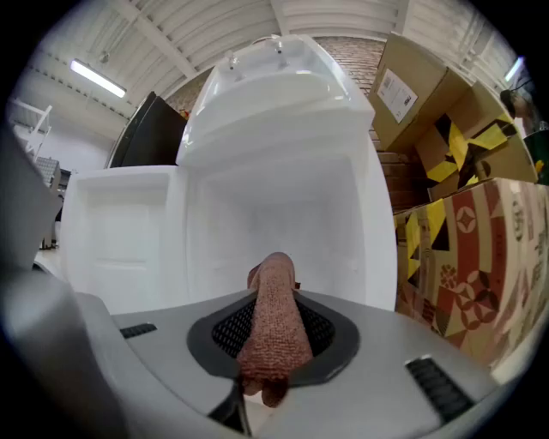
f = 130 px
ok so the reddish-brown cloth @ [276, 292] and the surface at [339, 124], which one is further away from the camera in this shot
The surface at [339, 124].
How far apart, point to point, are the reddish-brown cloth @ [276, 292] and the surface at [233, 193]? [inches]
8.1 inches.
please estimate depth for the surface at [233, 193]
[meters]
0.242 meters.
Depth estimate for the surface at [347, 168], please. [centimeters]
15.0 centimeters.
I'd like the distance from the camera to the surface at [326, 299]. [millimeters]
78 millimeters.
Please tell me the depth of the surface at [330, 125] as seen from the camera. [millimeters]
130 millimeters.
